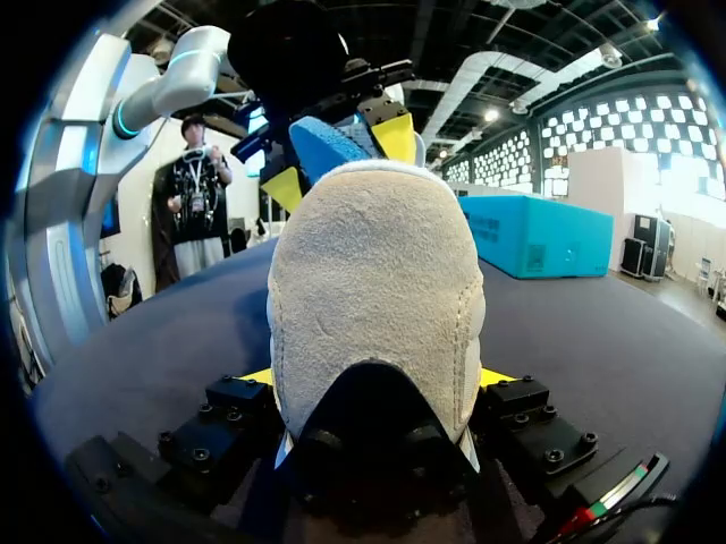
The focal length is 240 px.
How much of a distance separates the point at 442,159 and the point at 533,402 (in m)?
7.406

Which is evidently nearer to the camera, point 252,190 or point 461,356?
point 461,356

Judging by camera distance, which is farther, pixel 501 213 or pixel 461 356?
pixel 501 213

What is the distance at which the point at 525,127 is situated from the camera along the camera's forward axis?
14.350 feet

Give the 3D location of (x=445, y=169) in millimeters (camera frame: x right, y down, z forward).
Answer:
(1983, -3271, 6430)

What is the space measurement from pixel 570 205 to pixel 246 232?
430.2 centimetres

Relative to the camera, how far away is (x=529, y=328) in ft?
0.683

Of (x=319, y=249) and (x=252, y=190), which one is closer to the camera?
(x=319, y=249)

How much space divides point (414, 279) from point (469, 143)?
7522mm

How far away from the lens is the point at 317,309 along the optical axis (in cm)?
6.2

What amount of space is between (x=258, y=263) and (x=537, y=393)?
1.752ft

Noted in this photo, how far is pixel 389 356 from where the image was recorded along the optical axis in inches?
2.37

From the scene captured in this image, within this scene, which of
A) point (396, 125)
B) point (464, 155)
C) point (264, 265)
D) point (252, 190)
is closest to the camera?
point (396, 125)

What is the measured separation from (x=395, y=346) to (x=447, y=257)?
1.08 inches

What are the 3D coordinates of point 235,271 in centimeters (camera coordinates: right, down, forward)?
(-29.2, -1.5, 42.4)

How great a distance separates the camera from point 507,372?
15.0 cm

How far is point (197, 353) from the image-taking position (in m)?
0.162

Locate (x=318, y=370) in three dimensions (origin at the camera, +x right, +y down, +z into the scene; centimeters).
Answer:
(-1.7, 2.5, 6.0)

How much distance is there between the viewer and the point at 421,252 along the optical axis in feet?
0.200

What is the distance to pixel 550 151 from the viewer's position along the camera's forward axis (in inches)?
156.43

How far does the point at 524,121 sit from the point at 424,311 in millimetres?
6786

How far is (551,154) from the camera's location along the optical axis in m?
3.980

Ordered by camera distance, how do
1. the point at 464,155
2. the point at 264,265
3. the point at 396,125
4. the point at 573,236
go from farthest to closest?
1. the point at 464,155
2. the point at 264,265
3. the point at 573,236
4. the point at 396,125
